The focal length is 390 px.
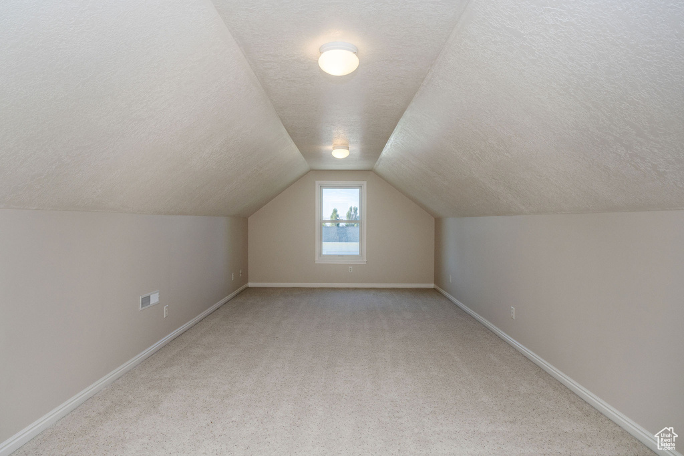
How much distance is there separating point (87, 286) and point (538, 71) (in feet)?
9.77

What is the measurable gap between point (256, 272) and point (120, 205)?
14.8ft

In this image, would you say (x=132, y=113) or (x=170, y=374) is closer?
(x=132, y=113)

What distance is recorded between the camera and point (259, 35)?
198 cm

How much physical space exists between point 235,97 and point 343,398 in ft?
7.09

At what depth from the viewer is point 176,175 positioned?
10.5 ft

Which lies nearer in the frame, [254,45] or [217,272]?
[254,45]

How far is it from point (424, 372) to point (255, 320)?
95.4 inches

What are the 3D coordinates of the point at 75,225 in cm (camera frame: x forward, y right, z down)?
(258, -174, -2)

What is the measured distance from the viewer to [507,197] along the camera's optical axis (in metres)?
3.51

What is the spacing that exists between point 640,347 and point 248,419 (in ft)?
7.52

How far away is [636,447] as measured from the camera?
208 cm

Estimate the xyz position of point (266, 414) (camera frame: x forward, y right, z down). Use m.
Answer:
(2.47, -0.47, 1.17)

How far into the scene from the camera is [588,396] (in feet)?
8.55

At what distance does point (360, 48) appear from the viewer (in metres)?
2.12

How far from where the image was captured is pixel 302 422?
93.0 inches

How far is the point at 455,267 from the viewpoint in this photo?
5.93 metres

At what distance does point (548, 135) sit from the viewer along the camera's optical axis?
6.95ft

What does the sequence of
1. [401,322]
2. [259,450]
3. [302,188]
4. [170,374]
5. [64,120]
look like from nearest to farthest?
[64,120], [259,450], [170,374], [401,322], [302,188]

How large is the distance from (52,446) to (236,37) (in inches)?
92.1

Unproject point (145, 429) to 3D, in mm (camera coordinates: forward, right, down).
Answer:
(2262, -1124, 1156)

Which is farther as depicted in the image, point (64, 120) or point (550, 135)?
point (550, 135)

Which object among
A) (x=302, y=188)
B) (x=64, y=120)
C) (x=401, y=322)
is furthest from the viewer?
(x=302, y=188)
